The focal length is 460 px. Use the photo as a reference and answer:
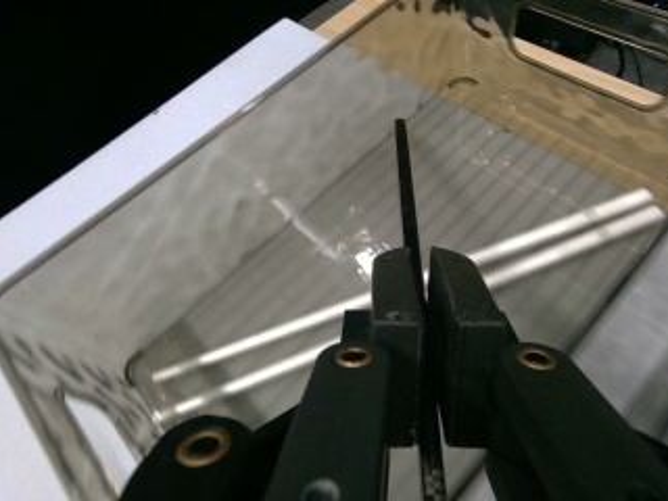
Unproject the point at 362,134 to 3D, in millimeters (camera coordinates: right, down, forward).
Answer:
(16, -64, 251)

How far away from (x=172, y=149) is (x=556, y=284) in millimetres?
246

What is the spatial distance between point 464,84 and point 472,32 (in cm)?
3.3

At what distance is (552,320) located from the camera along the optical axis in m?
0.188

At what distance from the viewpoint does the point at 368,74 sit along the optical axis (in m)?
0.225

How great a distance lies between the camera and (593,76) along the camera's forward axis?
0.706 feet

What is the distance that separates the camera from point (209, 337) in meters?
0.226

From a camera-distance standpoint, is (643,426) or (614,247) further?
(614,247)

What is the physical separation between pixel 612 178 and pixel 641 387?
0.340ft

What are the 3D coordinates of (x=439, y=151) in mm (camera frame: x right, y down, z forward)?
(60, -56, 251)

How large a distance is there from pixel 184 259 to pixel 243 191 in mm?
42

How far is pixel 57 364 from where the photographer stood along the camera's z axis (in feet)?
0.562

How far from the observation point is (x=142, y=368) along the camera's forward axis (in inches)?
8.86

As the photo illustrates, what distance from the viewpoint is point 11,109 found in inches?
18.85

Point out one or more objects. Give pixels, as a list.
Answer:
- black chopstick [406, 188]

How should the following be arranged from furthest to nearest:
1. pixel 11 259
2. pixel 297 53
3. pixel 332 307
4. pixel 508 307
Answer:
pixel 297 53
pixel 11 259
pixel 332 307
pixel 508 307

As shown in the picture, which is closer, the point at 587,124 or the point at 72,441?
the point at 72,441

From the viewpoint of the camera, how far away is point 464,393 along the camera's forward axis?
0.071 metres
